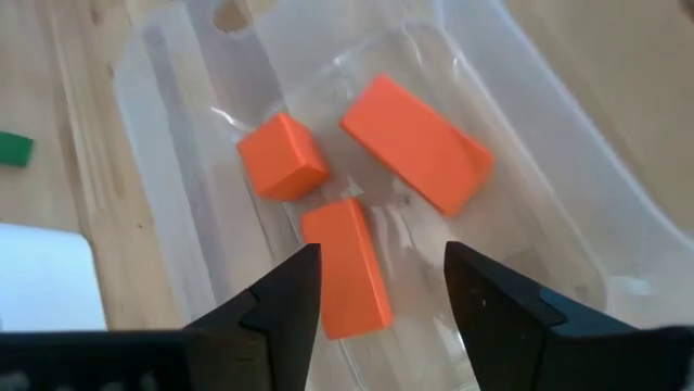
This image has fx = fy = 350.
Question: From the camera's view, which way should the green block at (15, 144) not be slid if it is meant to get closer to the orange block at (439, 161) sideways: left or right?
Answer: Left

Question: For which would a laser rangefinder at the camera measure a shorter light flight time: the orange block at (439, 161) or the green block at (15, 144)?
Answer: The orange block

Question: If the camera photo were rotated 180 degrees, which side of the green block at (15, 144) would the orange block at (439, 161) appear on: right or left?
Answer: Left

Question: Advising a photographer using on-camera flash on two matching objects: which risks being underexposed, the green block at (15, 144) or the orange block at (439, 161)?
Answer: The green block

